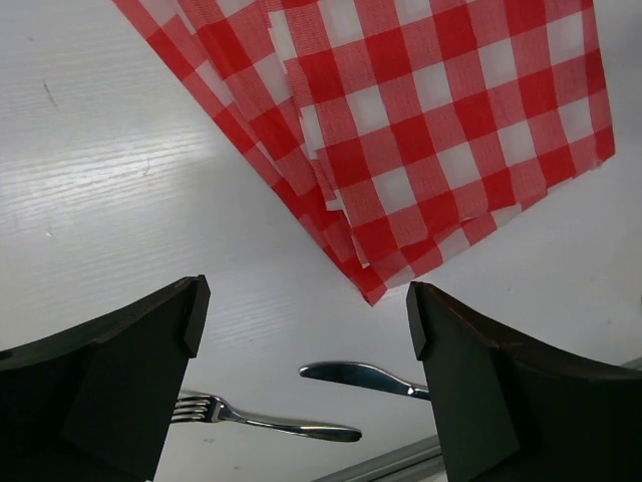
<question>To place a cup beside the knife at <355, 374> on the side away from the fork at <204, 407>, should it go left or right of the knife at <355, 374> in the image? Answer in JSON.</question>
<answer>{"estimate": "right"}</answer>
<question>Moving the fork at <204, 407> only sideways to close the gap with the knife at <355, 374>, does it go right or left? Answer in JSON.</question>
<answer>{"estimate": "right"}</answer>
